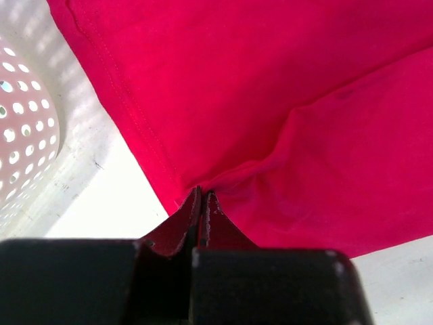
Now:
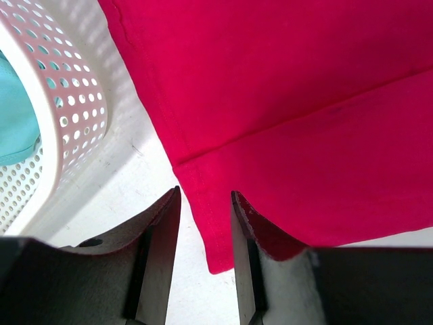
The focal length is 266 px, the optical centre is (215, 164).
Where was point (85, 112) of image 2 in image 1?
[25, 126]
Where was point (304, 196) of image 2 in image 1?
[309, 207]
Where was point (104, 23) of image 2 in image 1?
[44, 8]
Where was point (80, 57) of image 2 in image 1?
[13, 54]
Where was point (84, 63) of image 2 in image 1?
[20, 61]
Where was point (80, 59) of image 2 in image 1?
[14, 57]
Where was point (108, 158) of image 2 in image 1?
[66, 181]
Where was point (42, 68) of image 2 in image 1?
out of view
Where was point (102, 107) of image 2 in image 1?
[51, 118]
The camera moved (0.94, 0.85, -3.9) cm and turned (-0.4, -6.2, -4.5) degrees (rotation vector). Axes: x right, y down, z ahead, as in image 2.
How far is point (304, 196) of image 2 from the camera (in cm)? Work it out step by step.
Same point in image 1: (309, 207)
Lens distortion: small
With the camera's turn undone = (309, 207) rotated by (0.4, 6.2, 4.5) degrees = (339, 216)
Shift in x = 339 − 304 = 35 px
Pixels from centre = 339 − 215 = 124 px
Depth = (focal length × move right − pixels from centre × move ahead) ÷ shift = (266 × 0.94 − 124 × (-3.9)) ÷ 35 = (250.04 − (-483.6)) ÷ 35 = 733.64 ÷ 35 = 21.0 cm
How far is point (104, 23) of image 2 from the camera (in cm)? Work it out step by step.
Same point in image 1: (44, 8)
Lens distortion: small
With the camera's turn undone = (44, 8) rotated by (0.4, 6.2, 4.5) degrees = (93, 3)
Shift in y = 3 − 23 = -20 px
Pixels from centre = 3 − 164 = -161 px
Depth = (focal length × move down − pixels from centre × move ahead) ÷ shift = (266 × 0.85 − (-161) × (-3.9)) ÷ (-20) = (226.1 − 627.9) ÷ (-20) = -401.8 ÷ (-20) = 20.1 cm
